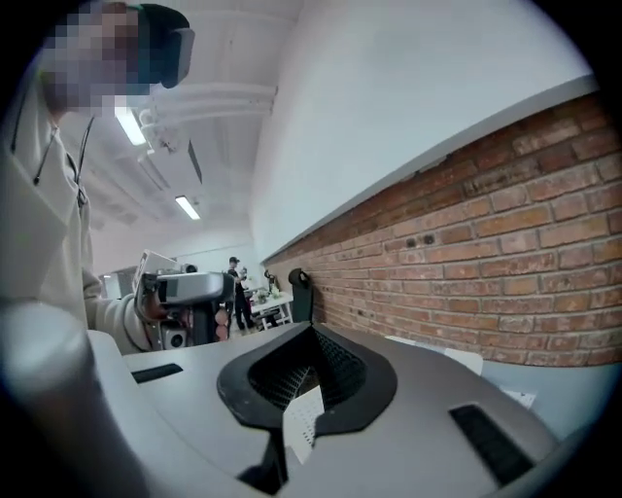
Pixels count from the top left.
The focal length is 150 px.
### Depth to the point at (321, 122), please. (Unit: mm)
591 millimeters, roughly.

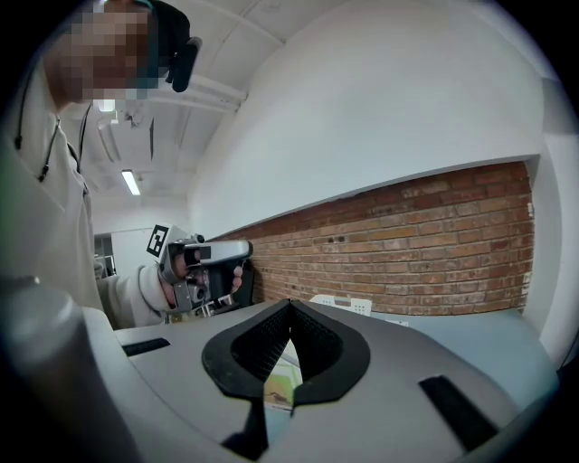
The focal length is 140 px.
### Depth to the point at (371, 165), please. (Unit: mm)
493 millimeters, roughly.

